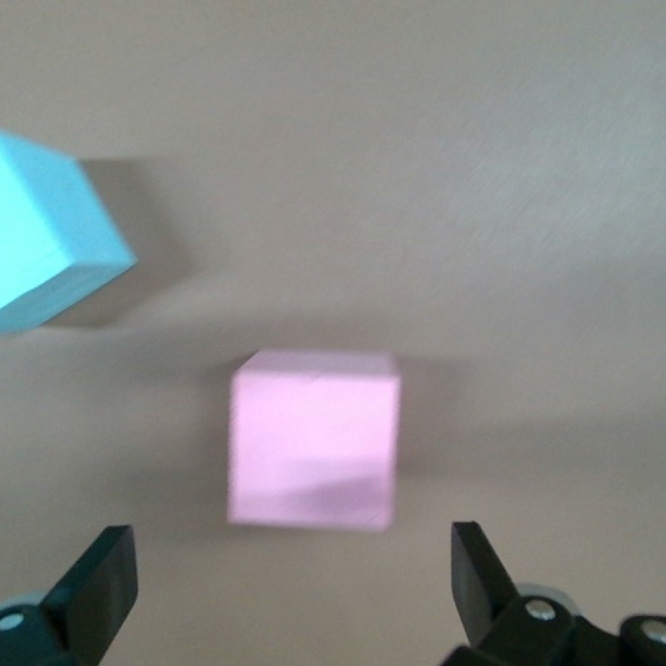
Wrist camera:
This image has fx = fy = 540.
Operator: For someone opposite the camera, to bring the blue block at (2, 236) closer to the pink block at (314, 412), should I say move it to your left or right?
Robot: Left.
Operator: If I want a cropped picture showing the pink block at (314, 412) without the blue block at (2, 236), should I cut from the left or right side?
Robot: Left.
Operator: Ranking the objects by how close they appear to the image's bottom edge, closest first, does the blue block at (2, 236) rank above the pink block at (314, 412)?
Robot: No.
